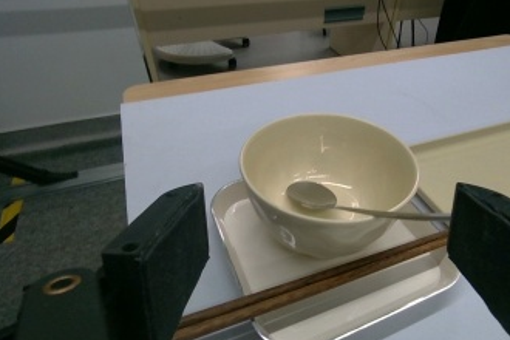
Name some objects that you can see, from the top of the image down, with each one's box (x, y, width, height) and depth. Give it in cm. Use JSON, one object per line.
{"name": "cream bowl", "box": [240, 114, 179, 144], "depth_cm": 27.5}
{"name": "spoon", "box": [286, 181, 165, 40], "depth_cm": 26.8}

